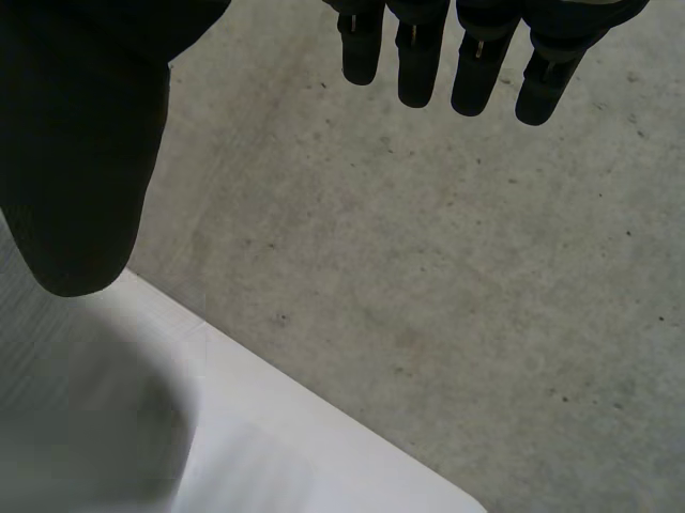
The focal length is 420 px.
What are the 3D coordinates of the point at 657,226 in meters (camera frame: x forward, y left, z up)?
(0.600, -0.458, 0.039)

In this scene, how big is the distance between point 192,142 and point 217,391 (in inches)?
15.77

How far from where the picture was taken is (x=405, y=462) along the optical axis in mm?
639

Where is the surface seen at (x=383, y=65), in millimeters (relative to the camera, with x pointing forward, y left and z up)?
(640, -68, 286)

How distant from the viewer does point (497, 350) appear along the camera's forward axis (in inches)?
25.25

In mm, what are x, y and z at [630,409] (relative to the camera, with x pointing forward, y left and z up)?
(619, -433, -233)

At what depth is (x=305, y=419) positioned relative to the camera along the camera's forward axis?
0.59 m

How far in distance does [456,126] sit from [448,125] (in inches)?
0.44

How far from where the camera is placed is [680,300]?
60.1 centimetres

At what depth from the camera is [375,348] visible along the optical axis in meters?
0.67

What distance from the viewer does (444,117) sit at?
633 millimetres

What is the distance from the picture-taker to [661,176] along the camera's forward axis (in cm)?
59.6

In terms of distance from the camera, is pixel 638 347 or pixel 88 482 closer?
pixel 88 482

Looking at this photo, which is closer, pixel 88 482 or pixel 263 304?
pixel 88 482

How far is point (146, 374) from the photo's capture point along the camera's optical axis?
0.48m

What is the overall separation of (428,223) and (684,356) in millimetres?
414

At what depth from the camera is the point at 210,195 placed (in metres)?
0.69

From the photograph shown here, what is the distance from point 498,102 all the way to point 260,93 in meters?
0.36

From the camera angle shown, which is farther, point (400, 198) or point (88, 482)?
point (400, 198)

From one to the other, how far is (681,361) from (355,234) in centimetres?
50.9

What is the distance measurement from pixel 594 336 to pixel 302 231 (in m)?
0.47
